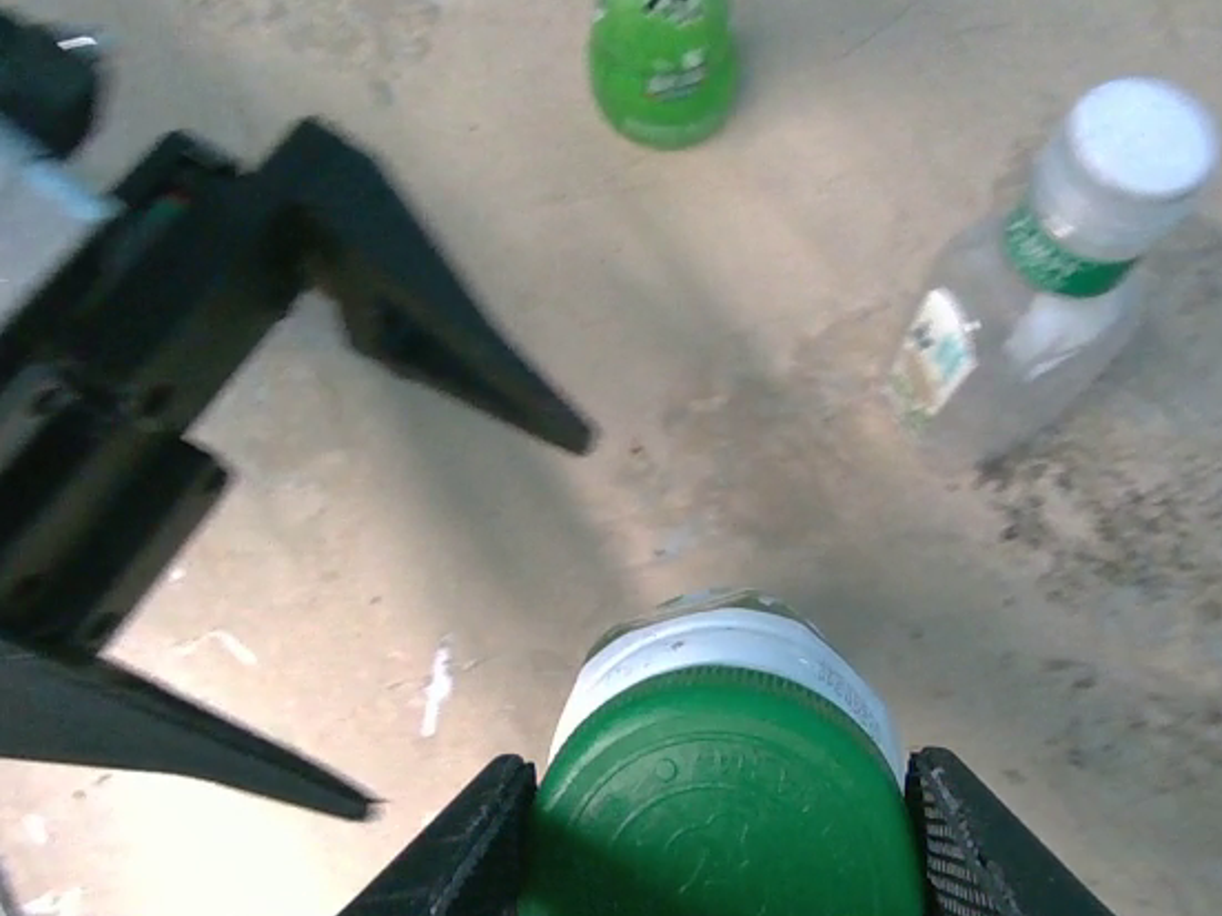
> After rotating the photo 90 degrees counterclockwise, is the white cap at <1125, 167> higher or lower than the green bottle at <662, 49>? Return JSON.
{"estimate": "higher"}
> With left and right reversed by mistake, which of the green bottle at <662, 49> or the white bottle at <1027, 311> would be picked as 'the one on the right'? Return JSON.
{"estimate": "the green bottle"}
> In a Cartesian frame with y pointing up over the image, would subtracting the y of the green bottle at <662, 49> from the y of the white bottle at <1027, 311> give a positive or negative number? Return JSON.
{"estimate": "negative"}
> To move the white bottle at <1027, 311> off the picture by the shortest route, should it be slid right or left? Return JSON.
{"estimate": "right"}
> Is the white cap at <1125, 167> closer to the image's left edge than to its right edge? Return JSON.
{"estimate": "no"}
